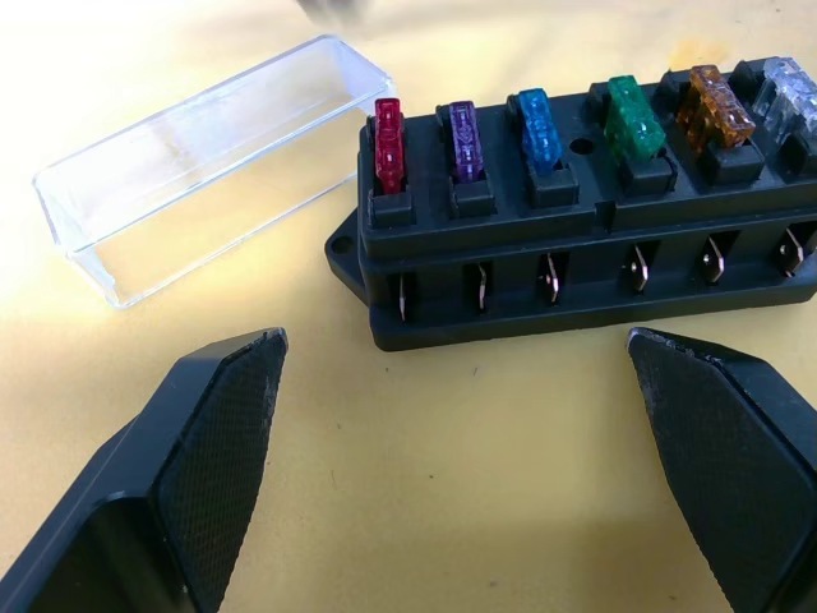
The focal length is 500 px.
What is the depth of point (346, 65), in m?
0.167
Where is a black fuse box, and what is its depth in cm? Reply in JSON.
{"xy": [603, 242], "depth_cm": 9.5}
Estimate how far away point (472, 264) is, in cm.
10.0
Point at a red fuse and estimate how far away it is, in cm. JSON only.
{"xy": [389, 171], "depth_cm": 9.9}
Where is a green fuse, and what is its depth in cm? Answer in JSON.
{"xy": [633, 134], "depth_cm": 9.1}
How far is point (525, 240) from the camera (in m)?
0.096
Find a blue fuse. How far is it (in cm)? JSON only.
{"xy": [540, 137], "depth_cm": 9.5}
